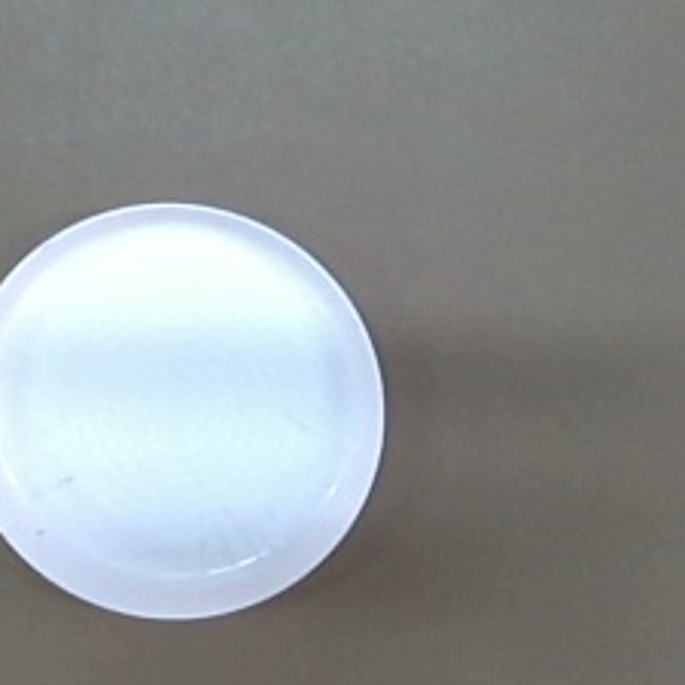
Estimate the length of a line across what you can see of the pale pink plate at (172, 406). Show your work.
Real size ≈ 18.5 cm
Opposite edges: (172, 205), (172, 619)
Apparent size = 619 - 205 = 414 px
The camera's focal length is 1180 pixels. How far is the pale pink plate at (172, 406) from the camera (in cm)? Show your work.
Distance from the camera = focal length · real size / apparent size = 1180 · 18.5 / 414 = 52.7 cm
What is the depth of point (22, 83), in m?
0.502
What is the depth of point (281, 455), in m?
0.526
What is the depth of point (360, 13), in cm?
49.5
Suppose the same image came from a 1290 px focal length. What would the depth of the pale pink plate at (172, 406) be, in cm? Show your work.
Distance from the camera = focal length · real size / apparent size = 1290 · 18.5 / 414 = 57.6 cm
